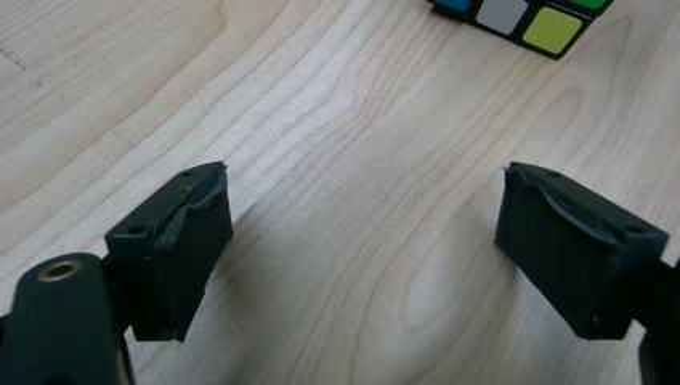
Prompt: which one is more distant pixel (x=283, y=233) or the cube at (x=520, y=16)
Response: the cube at (x=520, y=16)

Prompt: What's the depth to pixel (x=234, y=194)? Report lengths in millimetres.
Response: 107 millimetres

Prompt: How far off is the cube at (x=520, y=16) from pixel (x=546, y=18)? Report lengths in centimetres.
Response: 0.8 centimetres

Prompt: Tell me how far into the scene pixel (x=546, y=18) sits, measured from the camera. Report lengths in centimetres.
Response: 12.0 centimetres

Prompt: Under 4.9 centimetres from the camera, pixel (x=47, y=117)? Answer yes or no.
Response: no

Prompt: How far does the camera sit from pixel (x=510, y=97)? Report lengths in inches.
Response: 4.9 inches

